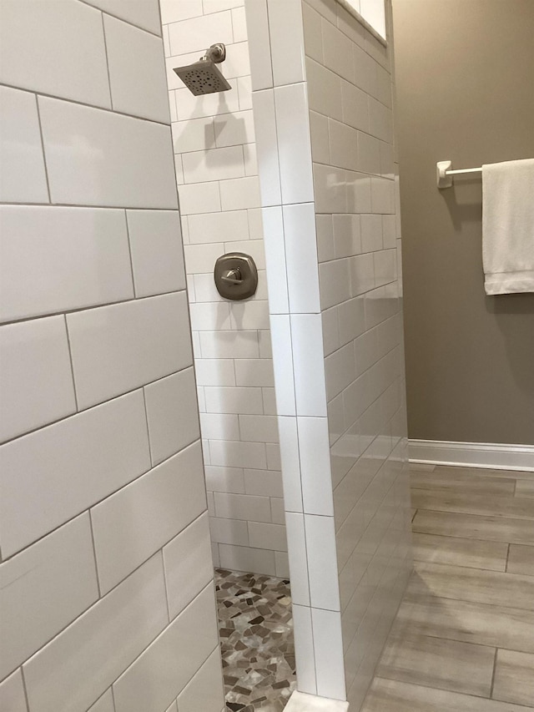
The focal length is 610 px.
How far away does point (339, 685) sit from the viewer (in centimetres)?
150

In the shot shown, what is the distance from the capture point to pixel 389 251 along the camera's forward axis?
1863mm

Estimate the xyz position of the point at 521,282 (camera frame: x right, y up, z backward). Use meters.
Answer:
(1.15, 0.33, -2.75)

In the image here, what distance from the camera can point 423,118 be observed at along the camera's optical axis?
112 inches

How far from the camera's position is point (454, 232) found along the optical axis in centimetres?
290

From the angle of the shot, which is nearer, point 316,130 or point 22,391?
point 22,391

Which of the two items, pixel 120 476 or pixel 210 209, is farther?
pixel 210 209

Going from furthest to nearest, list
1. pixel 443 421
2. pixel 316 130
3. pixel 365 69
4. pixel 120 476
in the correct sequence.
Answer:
pixel 443 421 > pixel 365 69 > pixel 316 130 > pixel 120 476

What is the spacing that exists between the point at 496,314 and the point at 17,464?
8.87ft

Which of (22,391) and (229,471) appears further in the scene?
(229,471)

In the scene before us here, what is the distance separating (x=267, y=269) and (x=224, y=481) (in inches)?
45.2

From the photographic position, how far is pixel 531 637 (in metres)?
1.80

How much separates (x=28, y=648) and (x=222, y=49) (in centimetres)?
183

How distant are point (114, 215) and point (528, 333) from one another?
259cm

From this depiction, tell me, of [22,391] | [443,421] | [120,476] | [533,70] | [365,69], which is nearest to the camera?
[22,391]

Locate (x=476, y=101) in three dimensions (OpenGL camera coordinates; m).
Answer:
(0.94, 1.14, -2.74)

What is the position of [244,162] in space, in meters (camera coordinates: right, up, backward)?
(-0.07, 0.63, -1.99)

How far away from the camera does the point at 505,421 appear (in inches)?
117

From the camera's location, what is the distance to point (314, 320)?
1.32 meters

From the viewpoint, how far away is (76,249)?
0.61 metres

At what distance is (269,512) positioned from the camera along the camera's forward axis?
2223 mm

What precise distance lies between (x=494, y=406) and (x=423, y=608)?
1285 millimetres

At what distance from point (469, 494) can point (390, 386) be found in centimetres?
112
